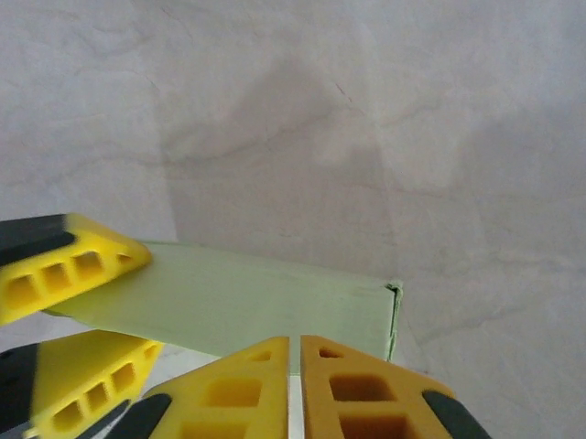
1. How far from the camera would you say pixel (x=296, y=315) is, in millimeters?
141 millimeters
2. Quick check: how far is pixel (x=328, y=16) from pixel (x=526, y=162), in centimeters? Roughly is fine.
18 centimeters
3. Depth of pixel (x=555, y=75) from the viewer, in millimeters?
227 millimeters
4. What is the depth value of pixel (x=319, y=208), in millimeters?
256 millimeters
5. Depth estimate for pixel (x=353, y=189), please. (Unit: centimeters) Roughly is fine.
25 centimeters
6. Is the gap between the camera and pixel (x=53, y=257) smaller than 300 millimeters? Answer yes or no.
yes
